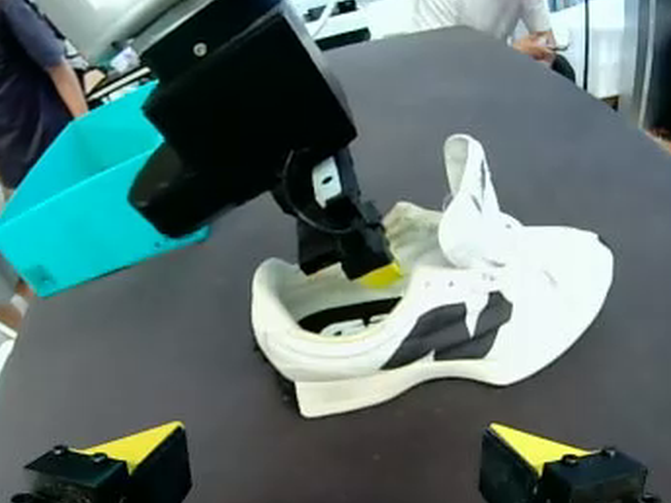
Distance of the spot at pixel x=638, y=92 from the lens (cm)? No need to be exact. 148
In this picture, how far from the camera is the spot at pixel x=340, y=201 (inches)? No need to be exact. 6
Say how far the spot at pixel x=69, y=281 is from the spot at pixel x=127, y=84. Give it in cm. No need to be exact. 172
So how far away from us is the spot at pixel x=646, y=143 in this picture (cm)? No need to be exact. 45
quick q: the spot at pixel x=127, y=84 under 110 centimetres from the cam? no
